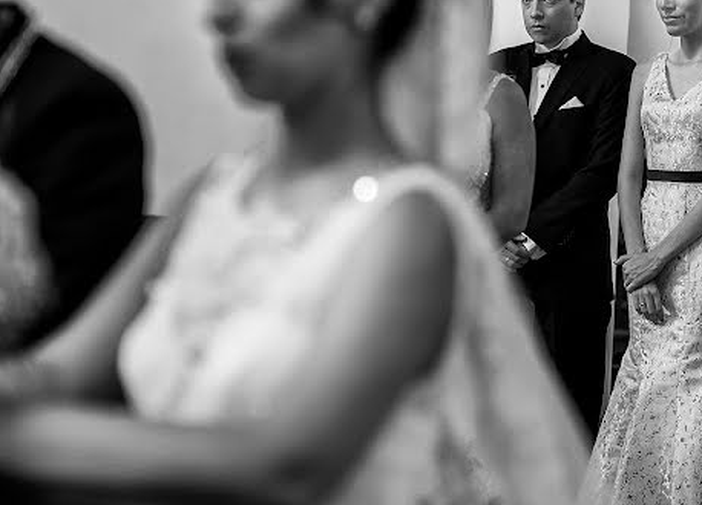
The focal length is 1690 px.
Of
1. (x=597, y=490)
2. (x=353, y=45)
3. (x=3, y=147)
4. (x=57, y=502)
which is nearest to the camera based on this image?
(x=57, y=502)

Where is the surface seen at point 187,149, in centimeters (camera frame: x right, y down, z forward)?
(-88, -56, 909)

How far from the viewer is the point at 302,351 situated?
173 centimetres

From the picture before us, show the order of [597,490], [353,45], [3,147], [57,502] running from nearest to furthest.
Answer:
[57,502] < [353,45] < [3,147] < [597,490]

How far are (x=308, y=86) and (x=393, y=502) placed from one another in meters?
0.46

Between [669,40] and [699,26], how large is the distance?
20.2ft

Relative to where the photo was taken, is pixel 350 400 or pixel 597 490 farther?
pixel 597 490

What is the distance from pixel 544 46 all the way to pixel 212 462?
519 cm

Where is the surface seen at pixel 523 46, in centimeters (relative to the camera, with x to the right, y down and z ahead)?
(69, -83, 673)

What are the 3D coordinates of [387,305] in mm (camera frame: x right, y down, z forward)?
(34, 50, 1599)

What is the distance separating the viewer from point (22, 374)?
5.88 feet

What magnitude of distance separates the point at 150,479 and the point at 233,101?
7.90m

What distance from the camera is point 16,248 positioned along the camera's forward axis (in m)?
1.58

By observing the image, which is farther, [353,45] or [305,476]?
[353,45]

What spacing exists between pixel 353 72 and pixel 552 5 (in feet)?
14.9

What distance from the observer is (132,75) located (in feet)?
28.9

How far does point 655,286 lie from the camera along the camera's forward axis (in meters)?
5.58

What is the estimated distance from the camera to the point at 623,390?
5.71 meters

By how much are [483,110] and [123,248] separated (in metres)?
2.76

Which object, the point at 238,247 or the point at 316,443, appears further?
the point at 238,247

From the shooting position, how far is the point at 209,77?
919 cm

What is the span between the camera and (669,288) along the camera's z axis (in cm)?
557

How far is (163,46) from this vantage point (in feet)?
29.4
